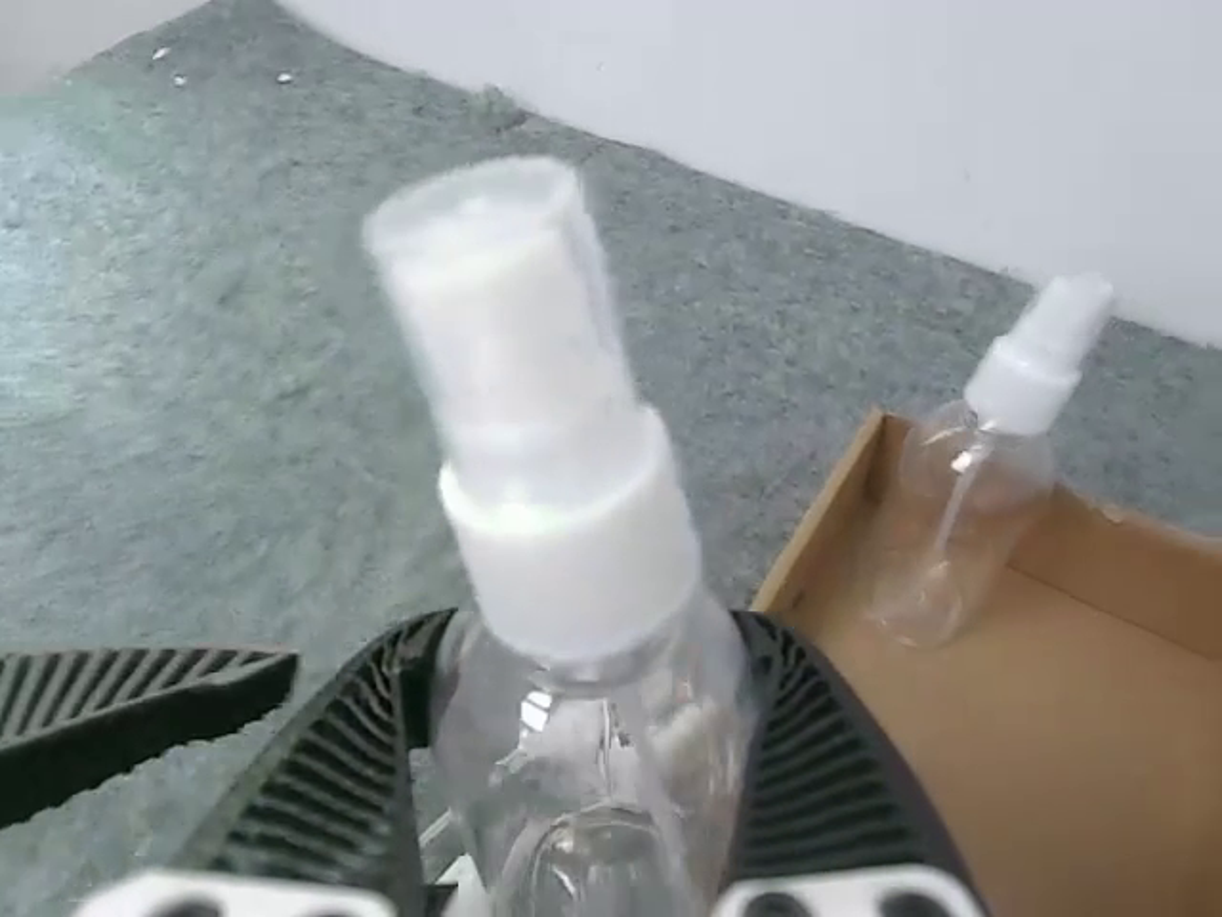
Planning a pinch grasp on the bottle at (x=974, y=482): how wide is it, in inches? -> 2.0 inches
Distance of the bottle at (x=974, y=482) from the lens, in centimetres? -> 31.6 centimetres
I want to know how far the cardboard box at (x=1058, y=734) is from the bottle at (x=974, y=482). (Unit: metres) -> 0.120 metres
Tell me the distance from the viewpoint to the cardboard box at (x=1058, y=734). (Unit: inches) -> 13.8 inches
